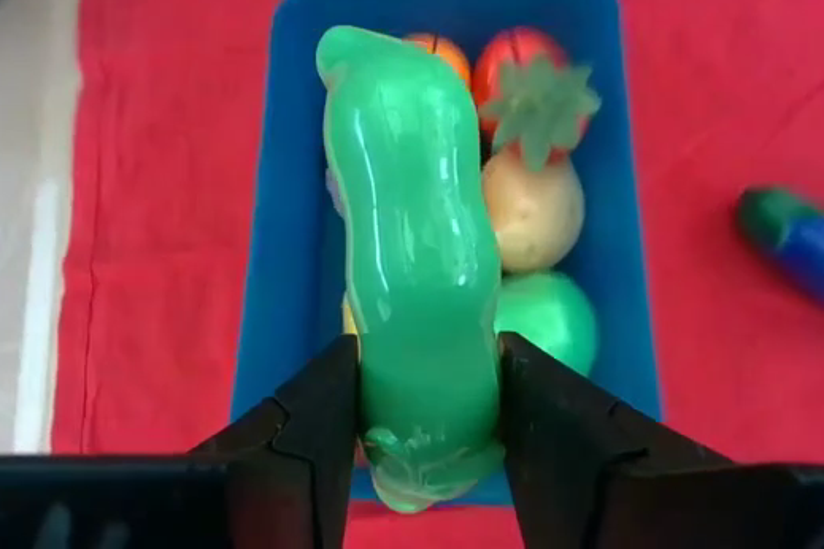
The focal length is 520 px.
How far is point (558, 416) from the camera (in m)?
0.07
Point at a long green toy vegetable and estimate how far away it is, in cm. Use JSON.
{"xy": [399, 119], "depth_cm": 8.0}
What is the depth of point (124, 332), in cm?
23.6
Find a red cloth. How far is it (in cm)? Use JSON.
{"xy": [754, 49], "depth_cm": 23.8}
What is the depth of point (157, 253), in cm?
24.6
